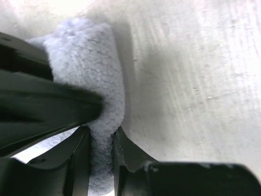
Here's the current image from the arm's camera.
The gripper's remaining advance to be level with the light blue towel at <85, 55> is 0.016 meters.
